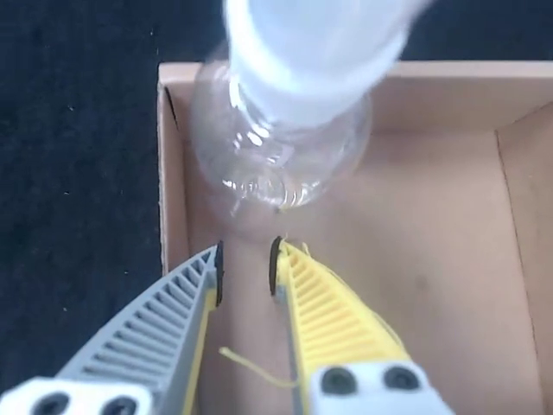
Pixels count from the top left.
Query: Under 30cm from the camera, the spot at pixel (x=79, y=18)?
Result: yes
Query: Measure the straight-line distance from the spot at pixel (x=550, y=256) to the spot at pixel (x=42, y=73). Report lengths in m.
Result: about 0.237m
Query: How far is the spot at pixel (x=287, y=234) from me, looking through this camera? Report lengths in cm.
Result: about 17.5cm
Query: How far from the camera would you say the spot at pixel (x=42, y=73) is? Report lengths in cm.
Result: about 17.6cm
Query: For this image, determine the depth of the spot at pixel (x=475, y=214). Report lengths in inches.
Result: about 7.3in
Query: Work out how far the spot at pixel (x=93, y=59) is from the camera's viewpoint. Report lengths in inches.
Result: about 7.1in
